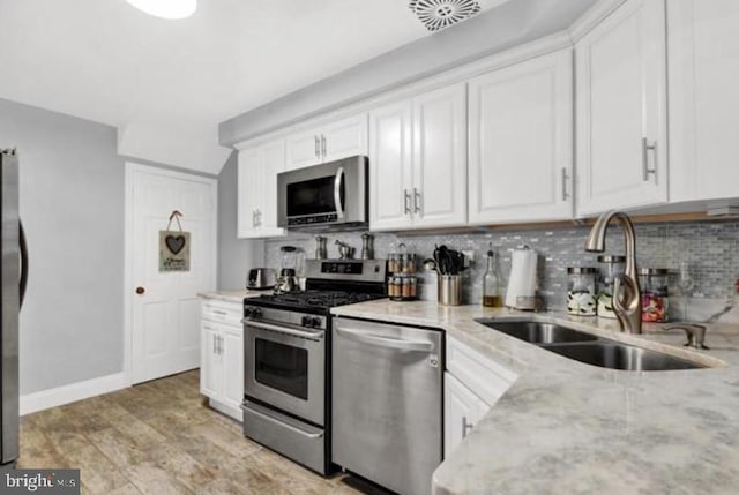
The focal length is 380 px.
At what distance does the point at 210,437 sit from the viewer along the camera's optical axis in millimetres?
2484

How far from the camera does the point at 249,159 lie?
3.27 meters

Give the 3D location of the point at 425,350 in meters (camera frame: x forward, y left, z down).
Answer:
(1.69, -0.25, 0.46)

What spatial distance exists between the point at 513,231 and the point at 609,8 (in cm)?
111

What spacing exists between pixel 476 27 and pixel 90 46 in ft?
6.94

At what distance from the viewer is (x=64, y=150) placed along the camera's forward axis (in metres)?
3.06

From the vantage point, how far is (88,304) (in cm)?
320

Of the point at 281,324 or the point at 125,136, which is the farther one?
the point at 125,136

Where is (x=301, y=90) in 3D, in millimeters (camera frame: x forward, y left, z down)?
(2713, 483, -1124)

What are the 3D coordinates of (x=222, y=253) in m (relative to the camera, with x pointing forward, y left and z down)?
(4.18, 1.62, 0.06)

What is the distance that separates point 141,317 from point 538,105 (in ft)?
12.0

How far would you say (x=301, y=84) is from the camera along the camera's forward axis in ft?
8.71

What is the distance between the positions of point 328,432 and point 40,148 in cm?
304

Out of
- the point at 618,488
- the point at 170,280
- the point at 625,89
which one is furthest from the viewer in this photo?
the point at 170,280

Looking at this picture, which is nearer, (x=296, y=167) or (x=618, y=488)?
(x=618, y=488)

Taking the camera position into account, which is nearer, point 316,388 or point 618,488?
point 618,488

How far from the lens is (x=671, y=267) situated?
66.2 inches

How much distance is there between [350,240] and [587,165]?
1.73m

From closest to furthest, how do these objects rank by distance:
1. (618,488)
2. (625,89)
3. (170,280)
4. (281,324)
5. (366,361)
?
(618,488)
(625,89)
(366,361)
(281,324)
(170,280)

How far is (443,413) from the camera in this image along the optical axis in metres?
1.65

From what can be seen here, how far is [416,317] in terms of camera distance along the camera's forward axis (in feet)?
5.78

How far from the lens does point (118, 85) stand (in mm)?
2627

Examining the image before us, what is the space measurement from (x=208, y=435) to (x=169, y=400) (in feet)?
2.73
